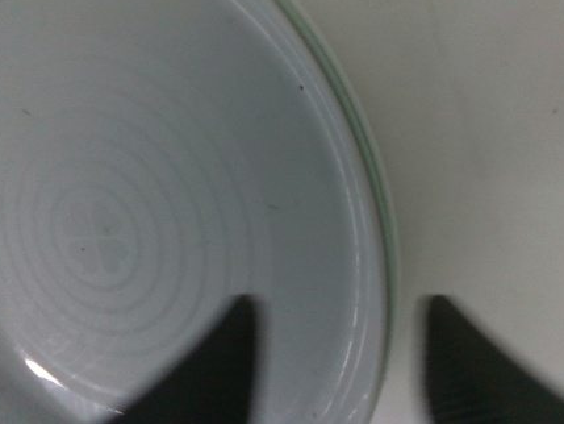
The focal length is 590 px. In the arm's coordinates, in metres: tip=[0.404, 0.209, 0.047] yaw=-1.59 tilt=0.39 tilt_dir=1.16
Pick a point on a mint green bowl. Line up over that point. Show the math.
Mint green bowl: pixel (375, 200)
Where the gripper would land: (381, 285)
Gap right in the picture ≈ -0.002 m
Gap up in the picture ≈ 0.023 m
Picture right, in the arm's axes = (cos(yaw), sin(yaw)) = (cos(-1.59), sin(-1.59)) = (-0.019, -1.000)
Picture up, in the arm's axes = (-sin(yaw), cos(yaw)) = (1.000, -0.019)
Move = gap right × picture right + gap up × picture up = -0.002 × (-0.019, -1.000) + 0.023 × (1.000, -0.019) = (0.023, 0.002) m
Goal = tip + move = (0.404, 0.209) + (0.023, 0.002) = (0.427, 0.211) m
Length of the move = √(0.023² + 0.002²) = 0.023 m
Already lined up (within 0.02 m)? 0.023 ≥ 0.02, so no
